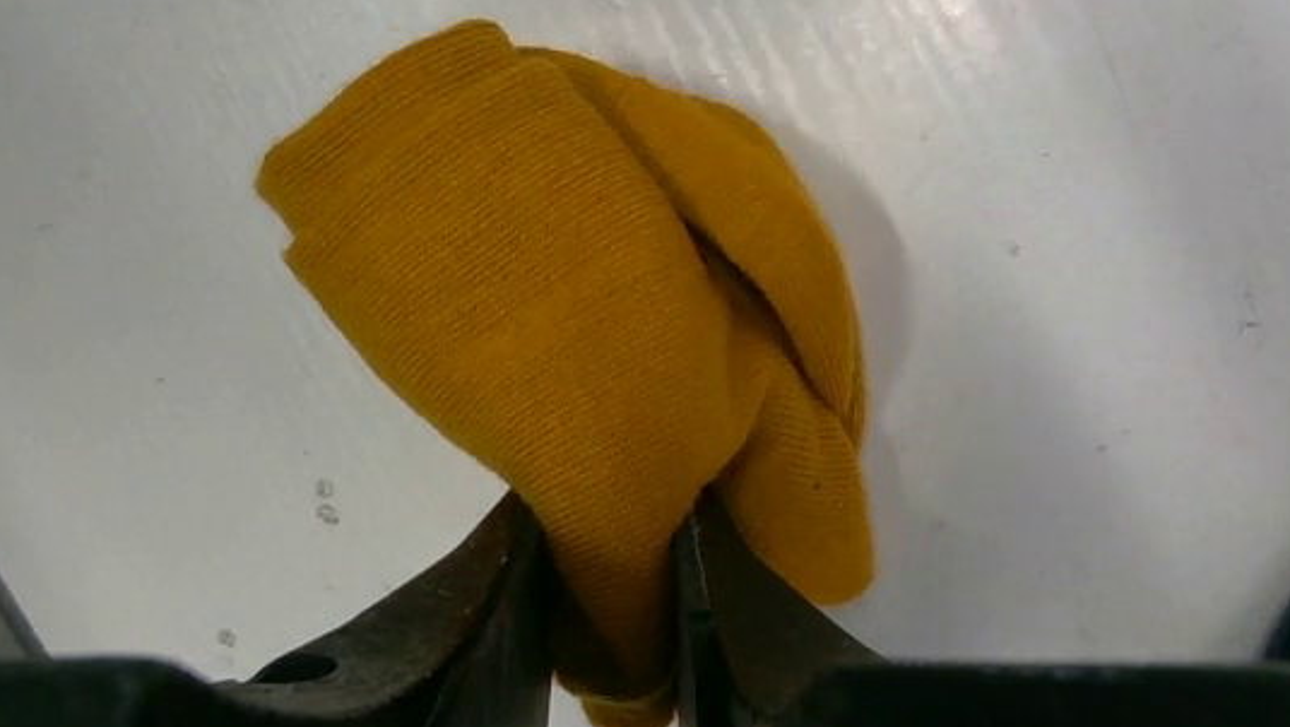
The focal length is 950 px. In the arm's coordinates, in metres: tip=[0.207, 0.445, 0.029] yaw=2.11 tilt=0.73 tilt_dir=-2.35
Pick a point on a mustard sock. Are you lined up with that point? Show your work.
Mustard sock: pixel (569, 251)
Where the gripper would land, going straight down: (643, 461)
Gap right in the image ≈ 0.000 m
Gap up in the image ≈ 0.039 m
Image right, in the arm's axes = (cos(yaw), sin(yaw)) = (cos(2.11), sin(2.11)) = (-0.513, 0.858)
Image up, in the arm's axes = (-sin(yaw), cos(yaw)) = (-0.858, -0.513)
Move = gap right · image right + gap up · image up = 0.000 · (-0.513, 0.858) + 0.039 · (-0.858, -0.513) = (-0.033, -0.020) m
Goal = tip + move = (0.207, 0.445) + (-0.033, -0.020) = (0.174, 0.425) m
Distance to move = √((-0.033)² + (-0.020)²) = 0.039 m
Lined up (within 0.02 m)? 0.039 ≥ 0.02, so no
